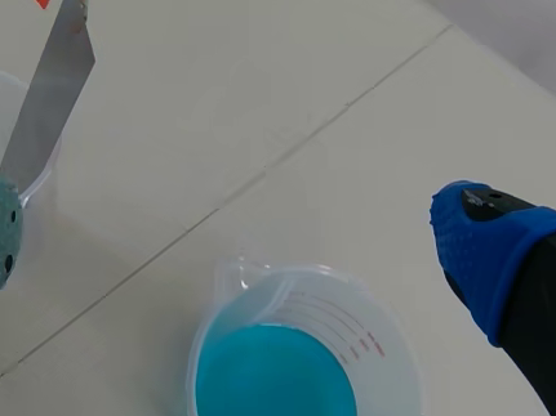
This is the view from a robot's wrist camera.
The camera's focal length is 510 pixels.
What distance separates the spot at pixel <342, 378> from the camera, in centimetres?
It's roughly 24.4 centimetres from the lens.
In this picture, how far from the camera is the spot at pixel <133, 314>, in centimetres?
It's roughly 27.0 centimetres from the lens.
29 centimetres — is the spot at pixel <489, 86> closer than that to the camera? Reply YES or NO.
NO
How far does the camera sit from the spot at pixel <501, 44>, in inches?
22.3 inches, roughly.
